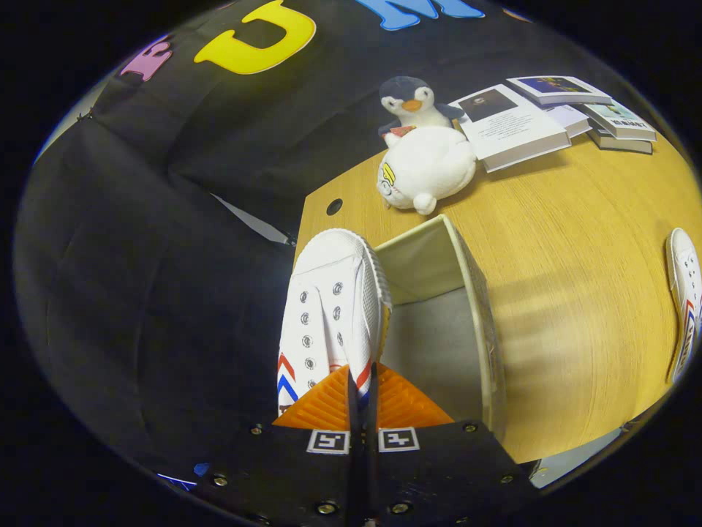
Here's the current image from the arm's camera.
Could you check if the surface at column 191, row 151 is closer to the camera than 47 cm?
No.
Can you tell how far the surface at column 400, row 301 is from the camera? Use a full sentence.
The surface at column 400, row 301 sits 33.8 cm from the camera.
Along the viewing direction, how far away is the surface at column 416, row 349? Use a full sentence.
The surface at column 416, row 349 lies at roughly 30.5 cm from the camera.
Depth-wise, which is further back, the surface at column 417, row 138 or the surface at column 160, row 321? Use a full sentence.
Checking the surface at column 417, row 138 against the surface at column 160, row 321, the farther from the camera turns out to be the surface at column 160, row 321.
